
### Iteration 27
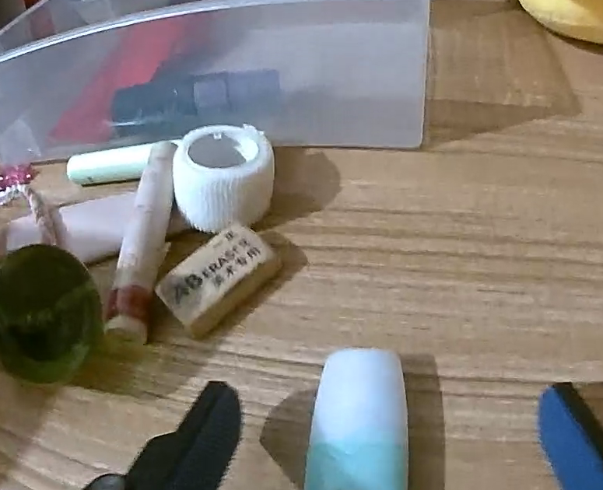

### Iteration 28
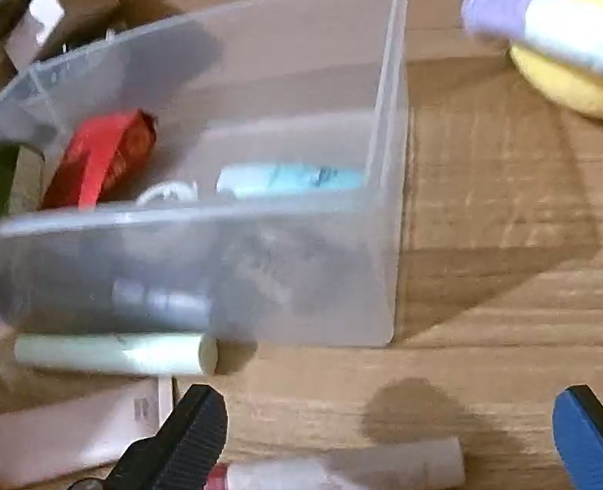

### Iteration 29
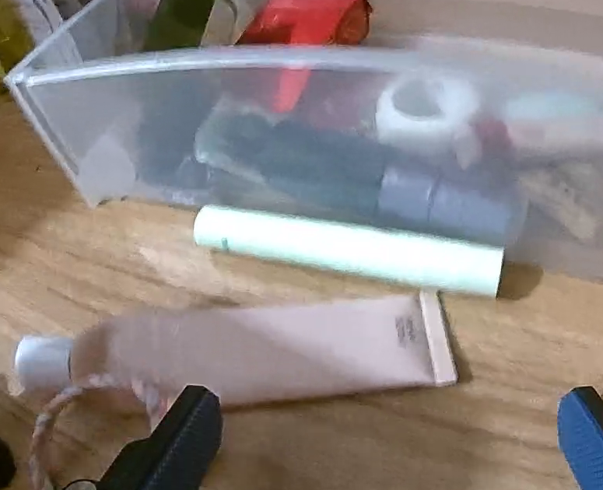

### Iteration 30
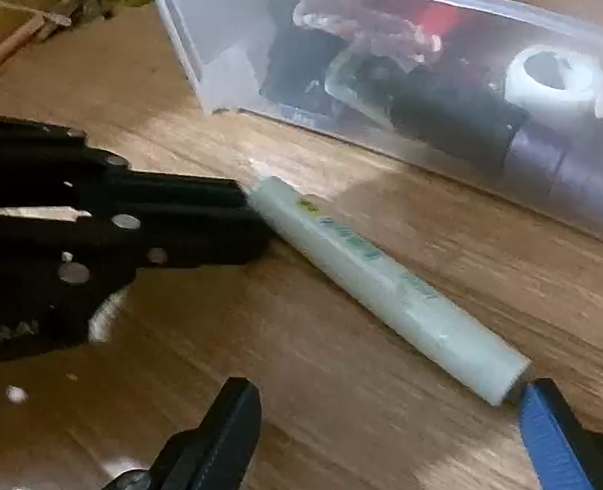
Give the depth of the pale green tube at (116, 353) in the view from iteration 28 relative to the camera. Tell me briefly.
Depth: 17.6 cm.
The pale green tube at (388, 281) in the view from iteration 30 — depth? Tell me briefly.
Estimated at 13.1 cm.
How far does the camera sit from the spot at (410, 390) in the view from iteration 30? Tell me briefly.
Somewhere near 12.5 cm.
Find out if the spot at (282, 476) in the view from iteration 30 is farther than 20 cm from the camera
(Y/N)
N
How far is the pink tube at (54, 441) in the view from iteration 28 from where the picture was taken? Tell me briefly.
16.1 cm.
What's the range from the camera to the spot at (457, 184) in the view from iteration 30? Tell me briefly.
Estimated at 16.4 cm.
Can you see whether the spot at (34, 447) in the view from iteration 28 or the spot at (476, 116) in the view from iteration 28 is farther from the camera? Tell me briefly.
The spot at (476, 116) in the view from iteration 28 is the farther one.
